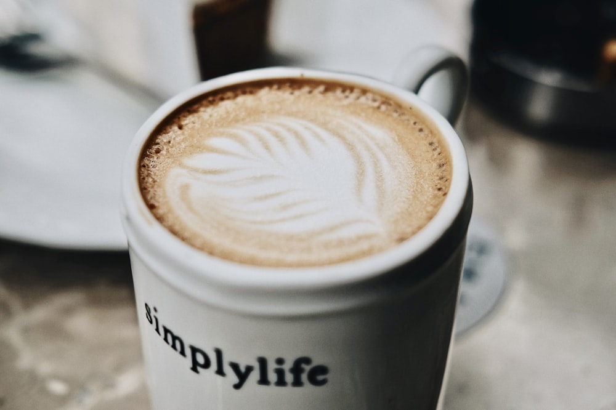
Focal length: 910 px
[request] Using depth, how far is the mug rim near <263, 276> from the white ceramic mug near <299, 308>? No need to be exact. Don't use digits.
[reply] one centimetre
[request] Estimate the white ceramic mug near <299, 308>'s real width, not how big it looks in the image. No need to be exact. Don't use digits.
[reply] eight centimetres
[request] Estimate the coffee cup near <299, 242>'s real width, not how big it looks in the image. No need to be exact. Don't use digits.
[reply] nine centimetres
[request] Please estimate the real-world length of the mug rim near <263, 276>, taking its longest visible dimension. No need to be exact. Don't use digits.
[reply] eight centimetres
